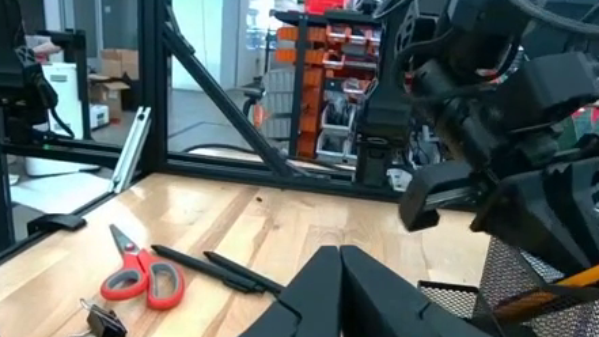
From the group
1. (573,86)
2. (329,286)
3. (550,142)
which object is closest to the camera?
(329,286)

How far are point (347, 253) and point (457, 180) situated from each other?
0.672 ft

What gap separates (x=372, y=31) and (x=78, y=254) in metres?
2.01

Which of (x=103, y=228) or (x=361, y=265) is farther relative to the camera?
(x=103, y=228)

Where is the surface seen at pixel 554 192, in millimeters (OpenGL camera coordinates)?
(169, -16, -291)

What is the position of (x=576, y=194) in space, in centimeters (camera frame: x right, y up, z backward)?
(18.0, -1.7, -28.6)

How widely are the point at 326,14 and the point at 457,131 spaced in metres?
1.91

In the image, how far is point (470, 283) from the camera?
1.509 ft

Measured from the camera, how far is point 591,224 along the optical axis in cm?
27.5

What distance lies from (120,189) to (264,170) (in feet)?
0.74

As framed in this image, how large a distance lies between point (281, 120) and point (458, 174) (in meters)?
2.35

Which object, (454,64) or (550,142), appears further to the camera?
(454,64)

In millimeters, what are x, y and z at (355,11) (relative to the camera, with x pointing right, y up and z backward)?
(265, 751, -2143)

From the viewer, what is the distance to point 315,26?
2.29 metres

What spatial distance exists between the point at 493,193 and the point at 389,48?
379 millimetres

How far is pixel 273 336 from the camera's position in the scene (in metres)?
0.06

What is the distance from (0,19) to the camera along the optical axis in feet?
2.17

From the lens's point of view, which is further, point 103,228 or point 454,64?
point 103,228

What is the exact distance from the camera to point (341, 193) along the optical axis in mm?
693

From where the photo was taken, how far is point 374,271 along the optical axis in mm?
86

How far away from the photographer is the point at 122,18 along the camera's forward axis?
379.9 cm

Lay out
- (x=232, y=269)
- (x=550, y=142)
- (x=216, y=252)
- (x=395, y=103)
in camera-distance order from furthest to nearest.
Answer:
1. (x=395, y=103)
2. (x=216, y=252)
3. (x=232, y=269)
4. (x=550, y=142)

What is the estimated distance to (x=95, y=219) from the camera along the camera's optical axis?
537 millimetres
